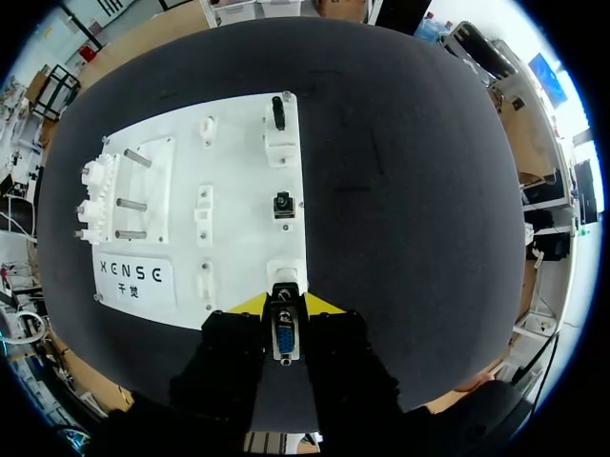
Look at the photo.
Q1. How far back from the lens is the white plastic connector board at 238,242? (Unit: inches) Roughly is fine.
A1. 7in.

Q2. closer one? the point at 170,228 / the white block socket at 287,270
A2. Pretty sure it's the white block socket at 287,270.

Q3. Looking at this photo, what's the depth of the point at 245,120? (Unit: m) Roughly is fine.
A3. Around 0.19m.

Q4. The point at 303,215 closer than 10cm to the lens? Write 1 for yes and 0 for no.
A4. 0

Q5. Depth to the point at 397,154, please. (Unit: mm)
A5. 198mm.

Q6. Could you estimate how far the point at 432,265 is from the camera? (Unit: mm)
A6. Roughly 189mm.

